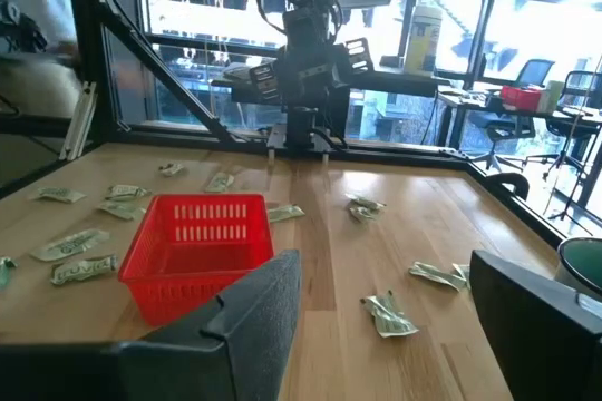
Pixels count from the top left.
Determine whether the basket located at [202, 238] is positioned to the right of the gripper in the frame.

nope

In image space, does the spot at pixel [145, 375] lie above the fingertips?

nope

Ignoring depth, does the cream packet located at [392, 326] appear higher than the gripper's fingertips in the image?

nope

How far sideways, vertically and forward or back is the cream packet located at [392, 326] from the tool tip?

2.3 centimetres right, 16.4 centimetres down, 17.1 centimetres forward

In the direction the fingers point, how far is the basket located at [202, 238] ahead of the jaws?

26.5 centimetres

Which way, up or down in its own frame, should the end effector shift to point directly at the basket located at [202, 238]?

down

